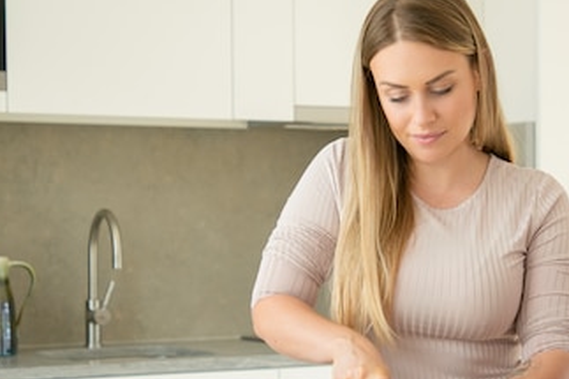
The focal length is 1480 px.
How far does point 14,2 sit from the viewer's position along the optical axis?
3625 millimetres

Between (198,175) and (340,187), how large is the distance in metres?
1.89

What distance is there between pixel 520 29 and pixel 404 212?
1798mm

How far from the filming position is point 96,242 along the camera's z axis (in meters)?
3.96

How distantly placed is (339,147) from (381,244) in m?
0.21

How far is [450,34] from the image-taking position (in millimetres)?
2227

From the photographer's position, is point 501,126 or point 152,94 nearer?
point 501,126

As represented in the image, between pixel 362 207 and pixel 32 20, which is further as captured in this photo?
pixel 32 20

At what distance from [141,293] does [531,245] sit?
202 cm

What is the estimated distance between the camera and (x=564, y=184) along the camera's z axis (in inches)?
154

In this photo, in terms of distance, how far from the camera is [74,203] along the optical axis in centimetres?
408

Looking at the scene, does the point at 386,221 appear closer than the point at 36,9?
Yes

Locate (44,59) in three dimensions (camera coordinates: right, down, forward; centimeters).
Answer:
(-59, -32, 365)

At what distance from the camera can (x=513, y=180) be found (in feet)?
7.74

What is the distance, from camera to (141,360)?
3.54 m

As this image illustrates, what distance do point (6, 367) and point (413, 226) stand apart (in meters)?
1.41

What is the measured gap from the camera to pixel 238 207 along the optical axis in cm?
431

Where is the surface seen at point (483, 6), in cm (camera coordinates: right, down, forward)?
(56, -52, 416)

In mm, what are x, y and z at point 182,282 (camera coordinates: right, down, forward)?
(-292, 267, 4236)

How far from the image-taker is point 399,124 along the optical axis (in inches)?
88.1

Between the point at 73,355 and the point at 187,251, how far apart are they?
0.58 metres
